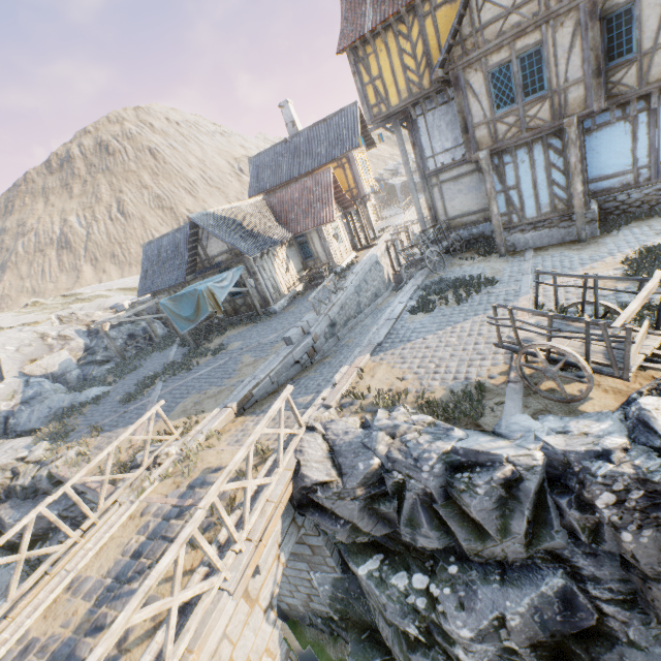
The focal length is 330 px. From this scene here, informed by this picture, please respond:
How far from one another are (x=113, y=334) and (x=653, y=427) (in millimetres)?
27588

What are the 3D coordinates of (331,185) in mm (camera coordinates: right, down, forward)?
(33, -9200, 20953)

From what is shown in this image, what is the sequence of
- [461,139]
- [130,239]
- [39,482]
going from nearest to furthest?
[39,482] < [461,139] < [130,239]

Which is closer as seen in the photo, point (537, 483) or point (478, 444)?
point (537, 483)

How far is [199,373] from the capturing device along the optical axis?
14.3 metres

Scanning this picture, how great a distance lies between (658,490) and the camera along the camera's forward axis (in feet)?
13.3

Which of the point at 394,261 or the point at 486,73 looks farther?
the point at 394,261

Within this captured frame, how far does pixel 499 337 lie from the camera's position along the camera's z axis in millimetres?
6266

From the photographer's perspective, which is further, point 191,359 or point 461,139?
point 191,359

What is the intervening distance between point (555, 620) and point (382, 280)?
68.3ft

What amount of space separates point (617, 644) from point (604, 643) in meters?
0.17

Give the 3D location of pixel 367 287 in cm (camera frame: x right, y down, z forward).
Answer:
(232, -271, 2092)

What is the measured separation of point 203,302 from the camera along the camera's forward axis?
1559cm

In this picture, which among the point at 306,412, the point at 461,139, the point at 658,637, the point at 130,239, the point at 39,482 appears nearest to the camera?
the point at 658,637

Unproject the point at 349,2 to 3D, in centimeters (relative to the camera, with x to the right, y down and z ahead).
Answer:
(84, -1443, 1454)

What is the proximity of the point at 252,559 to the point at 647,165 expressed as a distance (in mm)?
16617

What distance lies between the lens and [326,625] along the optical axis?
934cm

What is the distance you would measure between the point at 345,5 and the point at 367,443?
1855 centimetres

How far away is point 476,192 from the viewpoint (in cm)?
1523

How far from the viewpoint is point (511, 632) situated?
5.18 metres

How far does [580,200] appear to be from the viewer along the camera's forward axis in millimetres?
11305

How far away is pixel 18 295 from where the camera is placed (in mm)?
66000

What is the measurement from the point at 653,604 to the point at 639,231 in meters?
11.1
